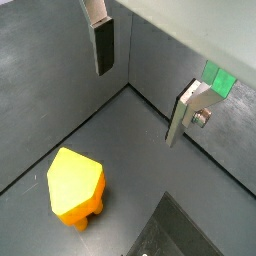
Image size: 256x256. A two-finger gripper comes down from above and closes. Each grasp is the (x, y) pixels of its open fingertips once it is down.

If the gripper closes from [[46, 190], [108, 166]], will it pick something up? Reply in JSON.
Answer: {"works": true}

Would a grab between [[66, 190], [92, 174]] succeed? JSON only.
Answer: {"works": false, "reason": "too_narrow"}

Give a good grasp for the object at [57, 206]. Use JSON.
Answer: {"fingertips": [[49, 219], [105, 165]]}

